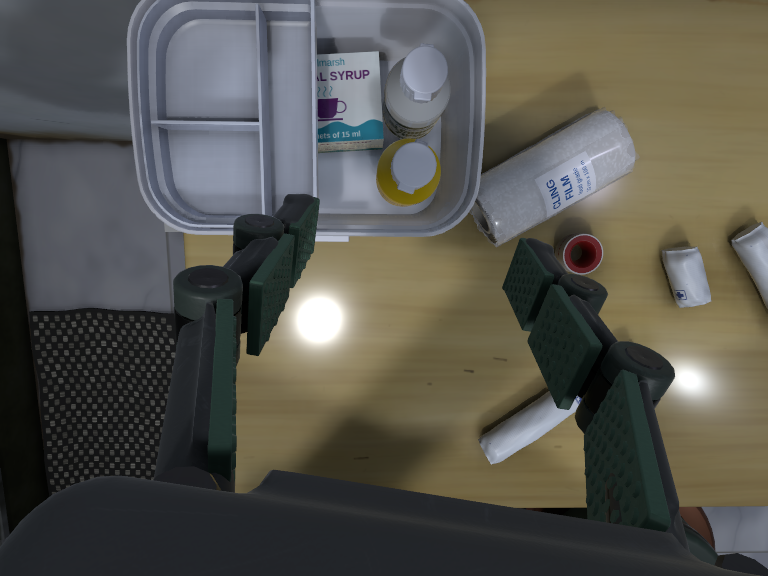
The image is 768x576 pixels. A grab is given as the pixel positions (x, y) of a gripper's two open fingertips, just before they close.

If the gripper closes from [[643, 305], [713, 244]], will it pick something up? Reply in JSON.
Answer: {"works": true}

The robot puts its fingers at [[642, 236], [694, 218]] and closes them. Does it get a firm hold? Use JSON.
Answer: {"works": false, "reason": "misses"}

